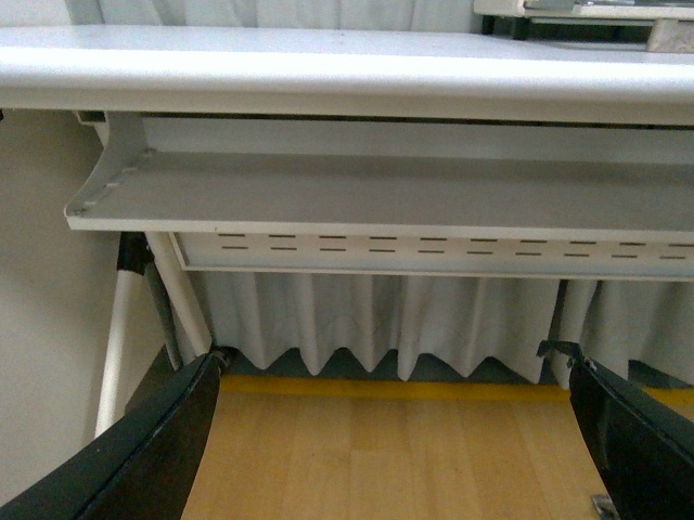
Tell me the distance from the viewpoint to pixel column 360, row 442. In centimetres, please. Estimated at 84.2 centimetres.
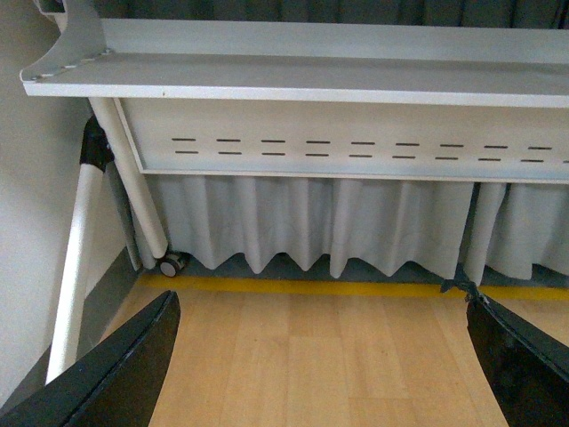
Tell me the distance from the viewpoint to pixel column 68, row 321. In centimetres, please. Estimated at 57.6 centimetres.
